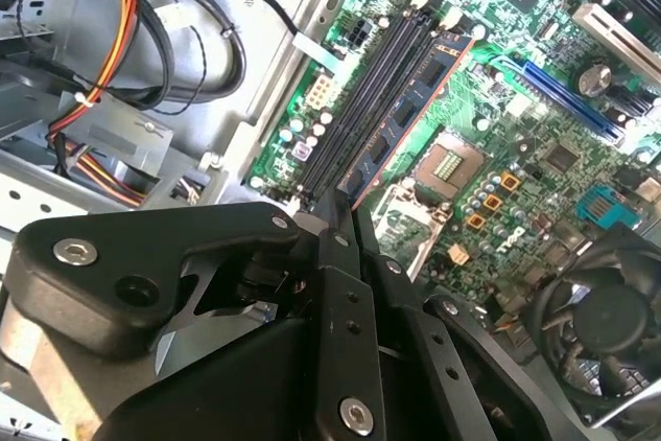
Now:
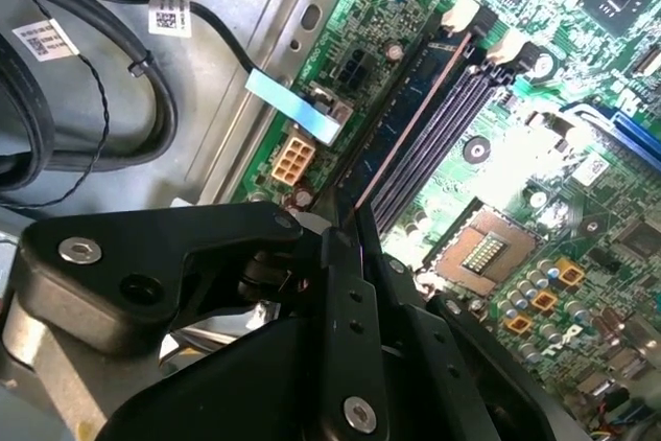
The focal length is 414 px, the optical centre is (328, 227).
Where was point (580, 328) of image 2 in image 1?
[523, 230]
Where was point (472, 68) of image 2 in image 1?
[432, 33]
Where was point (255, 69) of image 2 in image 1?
[298, 32]
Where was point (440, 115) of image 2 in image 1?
[413, 64]
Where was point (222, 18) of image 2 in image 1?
[279, 2]
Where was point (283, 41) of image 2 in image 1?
[314, 17]
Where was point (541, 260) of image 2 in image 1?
[489, 172]
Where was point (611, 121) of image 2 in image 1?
[524, 68]
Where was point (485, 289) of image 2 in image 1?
[450, 194]
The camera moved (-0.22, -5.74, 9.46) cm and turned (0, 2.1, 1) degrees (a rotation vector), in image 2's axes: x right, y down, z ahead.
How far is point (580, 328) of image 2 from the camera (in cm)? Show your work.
Same point in image 1: (523, 230)
Lens distortion: small
Without the rotation = (523, 230) rotated by (0, -2.1, -1) degrees = (505, 227)
Disparity in y = 227 - 328 = -101 px
Pixels from centre = 227 - 227 = 0 px
Depth = (focal length · move down - pixels from centre · move ahead) / disparity = (414 · (-5.74) - 0 · 9.46) / (-101) = (-2376.36 - 0) / (-101) = -2376.36 / (-101) = 23.5 cm
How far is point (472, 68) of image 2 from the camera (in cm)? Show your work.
Same point in image 1: (432, 33)
Lens distortion: small
Without the rotation = (432, 33) rotated by (0, -2.1, -1) degrees = (413, 33)
Disparity in x = 413 - 472 = -59 px
Pixels from centre = 413 - 328 = 85 px
Depth = (focal length · move right - pixels from centre · move ahead) / disparity = (414 · (-0.22) - 85 · 9.46) / (-59) = (-91.08 - 804.1) / (-59) = -895.18 / (-59) = 15.2 cm
